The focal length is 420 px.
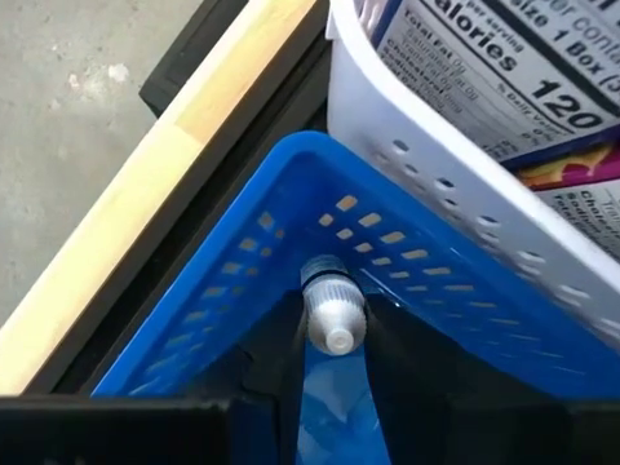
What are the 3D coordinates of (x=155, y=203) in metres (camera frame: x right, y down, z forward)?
(-0.047, -0.009, 0.126)

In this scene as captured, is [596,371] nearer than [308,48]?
Yes

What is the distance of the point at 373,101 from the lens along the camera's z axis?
63mm

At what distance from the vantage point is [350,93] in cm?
7.1

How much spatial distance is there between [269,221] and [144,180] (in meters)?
0.055

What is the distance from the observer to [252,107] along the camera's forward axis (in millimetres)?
123

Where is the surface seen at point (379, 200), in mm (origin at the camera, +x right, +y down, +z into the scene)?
(14, -7, 87)

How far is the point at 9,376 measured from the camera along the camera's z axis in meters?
0.126

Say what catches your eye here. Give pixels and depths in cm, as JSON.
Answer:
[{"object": "little white-capped dropper bottle", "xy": [333, 314], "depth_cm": 9.5}, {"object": "blue bin", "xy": [255, 246], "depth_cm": 10.0}]

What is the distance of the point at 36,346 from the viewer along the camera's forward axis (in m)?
0.126

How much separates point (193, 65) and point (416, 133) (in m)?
0.444

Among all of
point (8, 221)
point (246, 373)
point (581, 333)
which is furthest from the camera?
point (8, 221)

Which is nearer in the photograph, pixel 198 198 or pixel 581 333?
pixel 581 333

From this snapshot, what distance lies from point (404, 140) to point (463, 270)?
1.46 inches

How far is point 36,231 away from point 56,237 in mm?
46

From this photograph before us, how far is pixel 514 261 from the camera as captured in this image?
85 millimetres

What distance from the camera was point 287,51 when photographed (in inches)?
4.93

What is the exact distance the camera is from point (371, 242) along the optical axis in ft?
0.364
